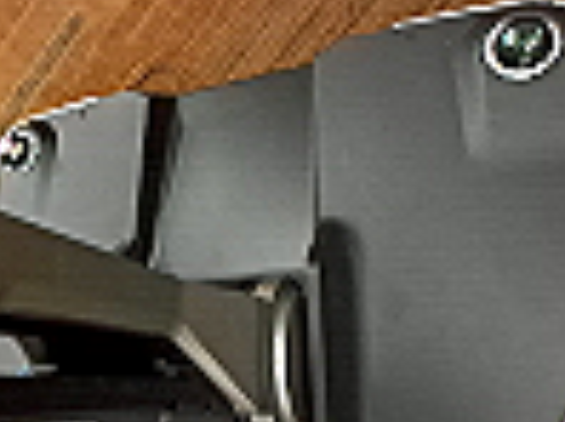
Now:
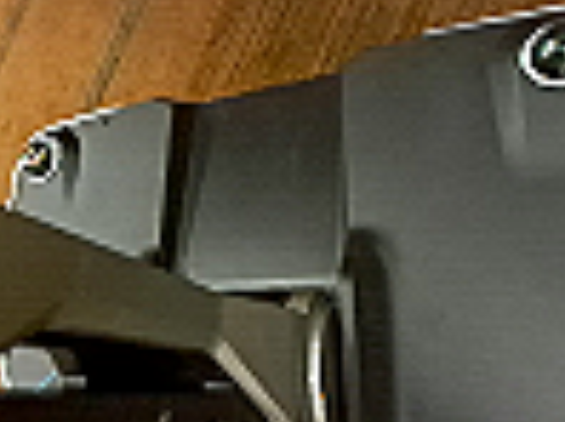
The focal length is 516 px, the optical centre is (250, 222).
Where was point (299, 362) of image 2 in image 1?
[264, 348]
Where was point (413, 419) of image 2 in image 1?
[377, 403]
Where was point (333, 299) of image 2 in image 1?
[301, 287]
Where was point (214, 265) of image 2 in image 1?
[188, 254]
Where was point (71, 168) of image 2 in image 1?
[48, 160]
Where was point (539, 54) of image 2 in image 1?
[500, 47]
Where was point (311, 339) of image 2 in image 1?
[276, 326]
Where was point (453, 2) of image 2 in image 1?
out of view
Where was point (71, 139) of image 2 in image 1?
[48, 132]
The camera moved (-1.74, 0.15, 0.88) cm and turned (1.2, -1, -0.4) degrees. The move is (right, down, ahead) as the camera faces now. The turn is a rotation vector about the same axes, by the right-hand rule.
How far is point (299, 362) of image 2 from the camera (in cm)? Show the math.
Same point in image 1: (264, 348)
Lens distortion: small
With the camera's turn undone = (264, 348) rotated by (-1.2, 1, 0.4) degrees = (272, 360)
Disparity in x = 272 − 299 = -27 px
Pixels from centre = 272 − 250 = 22 px
Depth = (focal length × move right − pixels from centre × move ahead) / disparity = (516 × (-1.74) − 22 × 0.88) / (-27) = (-897.84 − 19.36) / (-27) = -917.2 / (-27) = 34.0 cm
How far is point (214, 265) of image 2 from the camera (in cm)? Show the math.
Same point in image 1: (188, 254)
Lens distortion: small
With the camera's turn undone = (188, 254) rotated by (-1.2, 1, 0.4) degrees = (197, 264)
Disparity in x = 197 − 214 = -17 px
Pixels from centre = 197 − 250 = -53 px
Depth = (focal length × move right − pixels from centre × move ahead) / disparity = (516 × (-1.74) − (-53) × 0.88) / (-17) = (-897.84 − (-46.64)) / (-17) = -851.2 / (-17) = 50.1 cm
